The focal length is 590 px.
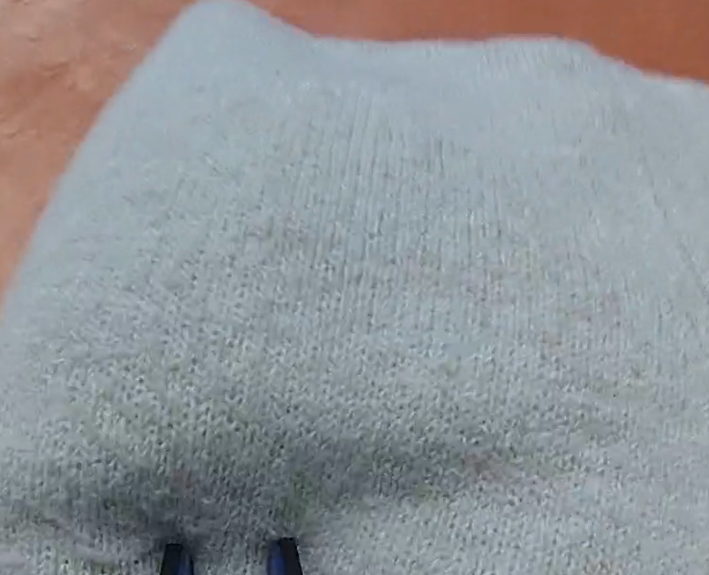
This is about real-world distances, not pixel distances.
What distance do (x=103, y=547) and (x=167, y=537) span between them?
14 mm

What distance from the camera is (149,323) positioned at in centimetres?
13.2

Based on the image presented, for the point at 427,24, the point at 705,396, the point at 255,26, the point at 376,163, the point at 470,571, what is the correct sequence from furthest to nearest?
the point at 427,24, the point at 255,26, the point at 376,163, the point at 705,396, the point at 470,571

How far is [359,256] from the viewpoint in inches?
5.63

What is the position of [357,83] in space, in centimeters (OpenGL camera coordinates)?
(0.3, 6.7, -18.9)

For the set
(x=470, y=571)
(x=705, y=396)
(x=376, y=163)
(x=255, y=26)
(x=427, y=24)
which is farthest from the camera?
(x=427, y=24)

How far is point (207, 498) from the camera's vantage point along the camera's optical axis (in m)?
0.111

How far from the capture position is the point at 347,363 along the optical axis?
12.7cm

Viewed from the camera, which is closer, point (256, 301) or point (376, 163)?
point (256, 301)

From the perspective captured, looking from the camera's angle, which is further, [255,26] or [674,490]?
[255,26]

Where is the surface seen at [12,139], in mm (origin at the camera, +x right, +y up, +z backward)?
(-185, 94, -294)

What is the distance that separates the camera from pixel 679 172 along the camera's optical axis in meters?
0.173

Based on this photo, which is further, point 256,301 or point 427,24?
point 427,24

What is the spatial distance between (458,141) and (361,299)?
65 millimetres

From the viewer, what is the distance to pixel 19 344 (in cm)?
13.8

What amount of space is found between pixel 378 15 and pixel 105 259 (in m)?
0.267

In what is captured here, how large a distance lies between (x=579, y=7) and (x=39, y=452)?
0.415 m

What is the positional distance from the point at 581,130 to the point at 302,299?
115 millimetres

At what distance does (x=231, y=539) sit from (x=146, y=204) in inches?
3.66

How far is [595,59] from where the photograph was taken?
0.739ft

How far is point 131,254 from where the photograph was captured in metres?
0.146

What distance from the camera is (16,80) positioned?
0.347 metres

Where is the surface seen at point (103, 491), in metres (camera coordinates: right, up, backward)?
(-0.051, -0.041, -0.109)
